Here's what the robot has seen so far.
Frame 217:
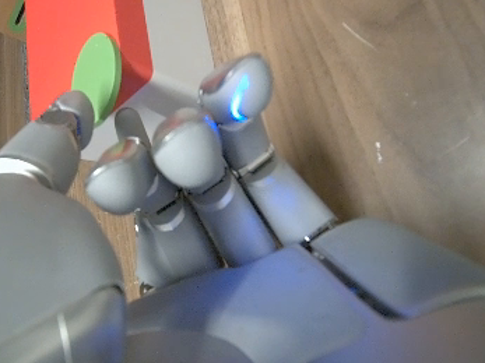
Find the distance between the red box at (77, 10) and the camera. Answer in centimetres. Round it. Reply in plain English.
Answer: 17 centimetres or so.
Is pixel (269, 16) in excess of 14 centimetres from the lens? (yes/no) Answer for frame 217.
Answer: Yes
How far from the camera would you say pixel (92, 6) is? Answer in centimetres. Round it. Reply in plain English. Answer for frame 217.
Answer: I'd say 16 centimetres.
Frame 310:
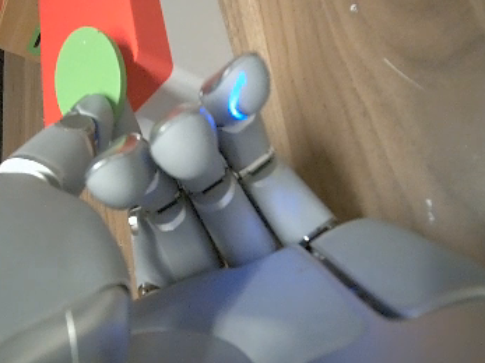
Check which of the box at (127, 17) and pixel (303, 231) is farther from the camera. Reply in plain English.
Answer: The more distant is the box at (127, 17).
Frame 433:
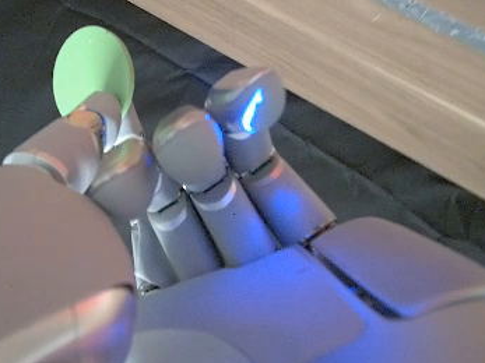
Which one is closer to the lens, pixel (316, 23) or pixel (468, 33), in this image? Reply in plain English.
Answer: Should be pixel (468, 33).
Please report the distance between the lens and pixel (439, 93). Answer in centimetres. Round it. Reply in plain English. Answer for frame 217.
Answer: Looks like 15 centimetres.
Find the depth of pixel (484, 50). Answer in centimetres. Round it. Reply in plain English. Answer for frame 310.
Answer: Roughly 14 centimetres.
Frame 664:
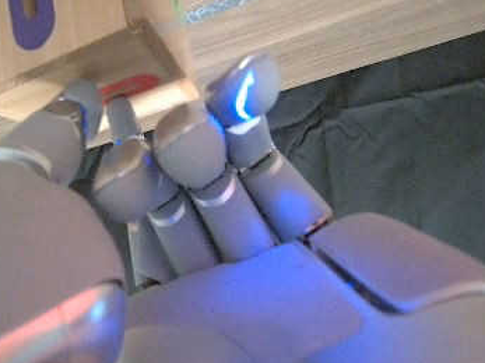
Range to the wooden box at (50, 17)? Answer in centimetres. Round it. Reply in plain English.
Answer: I'd say 10 centimetres.
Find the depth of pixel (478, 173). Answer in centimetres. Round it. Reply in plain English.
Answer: 54 centimetres.
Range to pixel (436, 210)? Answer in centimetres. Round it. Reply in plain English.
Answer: Approximately 54 centimetres.
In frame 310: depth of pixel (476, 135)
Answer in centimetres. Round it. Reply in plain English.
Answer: Roughly 14 centimetres.
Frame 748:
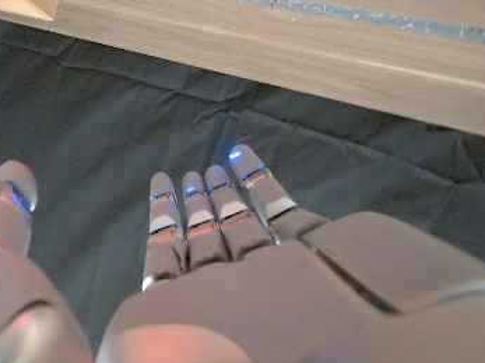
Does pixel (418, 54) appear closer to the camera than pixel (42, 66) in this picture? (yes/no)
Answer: Yes
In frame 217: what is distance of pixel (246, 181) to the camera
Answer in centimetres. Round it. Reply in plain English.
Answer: 10 centimetres, roughly.
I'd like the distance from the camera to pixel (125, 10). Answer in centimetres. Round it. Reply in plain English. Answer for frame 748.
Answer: Roughly 44 centimetres from the viewpoint.
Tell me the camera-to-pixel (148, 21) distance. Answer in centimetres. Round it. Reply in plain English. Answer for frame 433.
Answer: I'd say 56 centimetres.
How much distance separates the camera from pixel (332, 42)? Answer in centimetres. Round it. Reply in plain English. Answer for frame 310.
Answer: It's about 17 centimetres away.
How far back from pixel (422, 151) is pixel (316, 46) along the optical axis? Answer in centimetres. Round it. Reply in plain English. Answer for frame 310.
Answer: Around 3 centimetres, I think.
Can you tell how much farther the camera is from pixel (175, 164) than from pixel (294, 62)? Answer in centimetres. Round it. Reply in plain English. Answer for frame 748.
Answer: Pixel (175, 164) is 15 centimetres farther back.
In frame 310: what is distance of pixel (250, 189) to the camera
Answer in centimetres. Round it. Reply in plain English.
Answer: The depth is 10 centimetres.
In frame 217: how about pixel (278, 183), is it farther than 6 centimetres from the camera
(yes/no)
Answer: Yes
